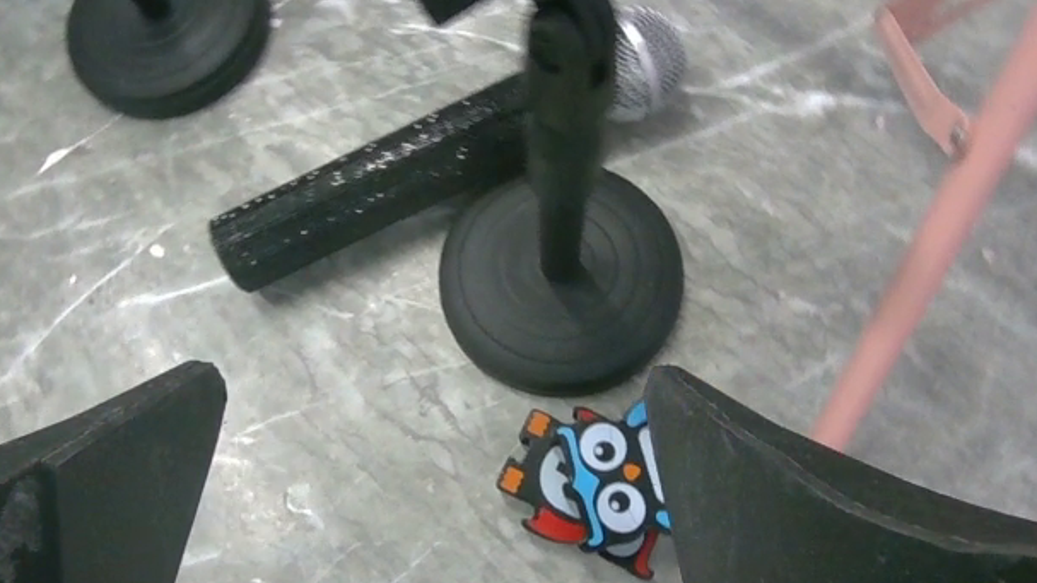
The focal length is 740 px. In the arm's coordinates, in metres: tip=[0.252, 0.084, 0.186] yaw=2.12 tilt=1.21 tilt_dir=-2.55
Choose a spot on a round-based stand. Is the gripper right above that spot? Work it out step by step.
Round-based stand: pixel (158, 67)
Where the gripper would land: (493, 472)
Gap right in the image ≈ -0.173 m
Gap up in the image ≈ 0.208 m
Image right, in the arm's axes = (cos(yaw), sin(yaw)) = (cos(2.12), sin(2.12)) = (-0.522, 0.853)
Image up, in the arm's axes = (-sin(yaw), cos(yaw)) = (-0.853, -0.522)
Move = gap right × image right + gap up × image up = -0.173 × (-0.522, 0.853) + 0.208 × (-0.853, -0.522) = (-0.087, -0.256) m
Goal = tip + move = (0.252, 0.084) + (-0.087, -0.256) = (0.165, -0.172) m
Length of the move = √((-0.087)² + (-0.256)²) = 0.270 m
Lined up (within 0.02 m)? 0.270 ≥ 0.02, so no
